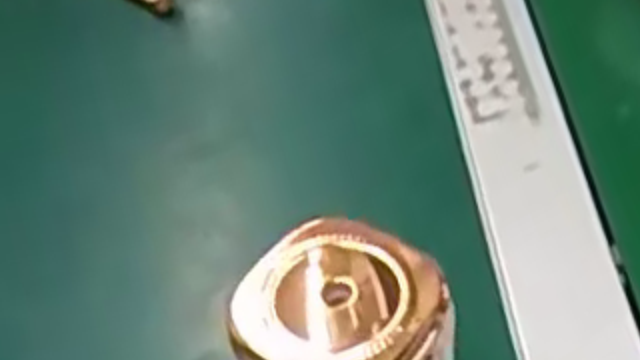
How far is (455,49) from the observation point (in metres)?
0.51

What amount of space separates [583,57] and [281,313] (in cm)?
22.8

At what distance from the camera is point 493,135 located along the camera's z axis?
47.7cm

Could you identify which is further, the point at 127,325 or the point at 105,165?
the point at 105,165

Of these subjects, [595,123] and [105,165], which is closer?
[595,123]

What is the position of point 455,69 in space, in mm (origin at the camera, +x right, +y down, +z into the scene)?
(54, -45, 499)

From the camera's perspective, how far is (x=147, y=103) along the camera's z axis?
1.860 feet

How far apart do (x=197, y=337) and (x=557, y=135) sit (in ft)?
0.52

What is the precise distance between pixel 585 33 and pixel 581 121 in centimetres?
5.9

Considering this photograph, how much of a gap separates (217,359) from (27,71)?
202 mm

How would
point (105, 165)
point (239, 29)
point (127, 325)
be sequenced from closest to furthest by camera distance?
point (127, 325) < point (239, 29) < point (105, 165)

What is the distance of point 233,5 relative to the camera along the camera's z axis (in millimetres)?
552

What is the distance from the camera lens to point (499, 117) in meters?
0.48

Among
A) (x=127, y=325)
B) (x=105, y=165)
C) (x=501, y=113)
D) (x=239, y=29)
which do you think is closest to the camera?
(x=127, y=325)

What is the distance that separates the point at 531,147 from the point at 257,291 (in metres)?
0.17

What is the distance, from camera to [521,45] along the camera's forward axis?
1.675 ft

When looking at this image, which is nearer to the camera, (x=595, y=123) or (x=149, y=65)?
(x=595, y=123)

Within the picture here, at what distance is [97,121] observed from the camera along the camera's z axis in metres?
0.57

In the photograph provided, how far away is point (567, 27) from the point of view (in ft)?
1.71

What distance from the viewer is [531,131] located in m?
0.48

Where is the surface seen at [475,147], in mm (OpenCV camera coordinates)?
(59, -12, 470)

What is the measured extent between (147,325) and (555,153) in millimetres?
165

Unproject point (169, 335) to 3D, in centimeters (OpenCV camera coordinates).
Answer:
(-5.1, 5.3, 43.2)
